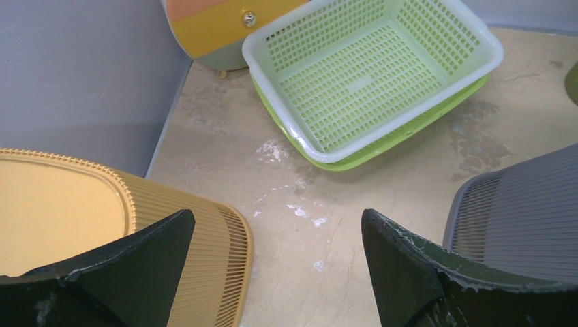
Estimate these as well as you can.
- tcp to the yellow-orange ribbed plastic bin at (x=56, y=187) along the approach axis, how far
Report lengths in cm. Format: JSON
- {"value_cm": 5.3}
- Which way to the yellow-orange ribbed plastic bin at (x=56, y=187) from the tool tip, left or right? Format: JSON
- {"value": "left"}
